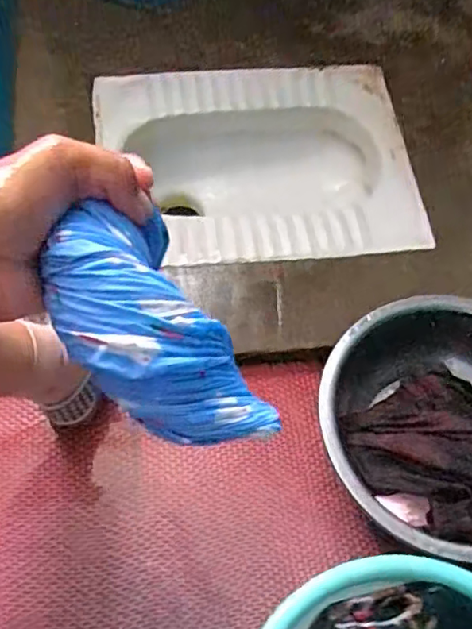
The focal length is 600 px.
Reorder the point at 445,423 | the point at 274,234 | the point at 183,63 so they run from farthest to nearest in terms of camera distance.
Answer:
the point at 183,63, the point at 274,234, the point at 445,423

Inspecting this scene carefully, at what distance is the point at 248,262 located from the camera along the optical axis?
855 mm

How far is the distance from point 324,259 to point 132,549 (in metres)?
0.473

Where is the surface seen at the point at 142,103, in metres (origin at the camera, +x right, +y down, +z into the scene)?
(-0.153, -0.344, 1.014)

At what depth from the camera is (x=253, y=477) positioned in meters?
0.751

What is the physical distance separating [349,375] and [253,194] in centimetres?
40.0

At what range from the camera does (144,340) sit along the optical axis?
0.896 ft

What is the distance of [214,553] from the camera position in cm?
70.4

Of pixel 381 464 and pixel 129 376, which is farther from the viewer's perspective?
pixel 381 464

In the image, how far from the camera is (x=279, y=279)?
2.771ft

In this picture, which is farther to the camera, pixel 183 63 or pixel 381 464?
pixel 183 63

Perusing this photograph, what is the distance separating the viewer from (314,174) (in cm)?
101.6

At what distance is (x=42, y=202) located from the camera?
0.277 meters

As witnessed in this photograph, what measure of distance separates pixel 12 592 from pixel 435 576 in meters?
0.473

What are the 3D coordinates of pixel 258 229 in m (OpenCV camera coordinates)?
(0.032, -0.121, 0.869)

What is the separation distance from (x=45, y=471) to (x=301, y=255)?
1.484 ft

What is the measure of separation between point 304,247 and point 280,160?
20.9cm

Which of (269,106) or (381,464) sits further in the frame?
(269,106)

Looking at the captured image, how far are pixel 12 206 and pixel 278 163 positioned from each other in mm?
781

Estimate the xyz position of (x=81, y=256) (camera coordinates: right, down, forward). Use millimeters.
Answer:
(-71, -26, 277)

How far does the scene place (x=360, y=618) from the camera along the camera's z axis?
21.40 inches

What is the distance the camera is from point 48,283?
28.5 centimetres

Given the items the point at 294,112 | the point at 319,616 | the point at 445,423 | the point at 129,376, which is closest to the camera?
the point at 129,376
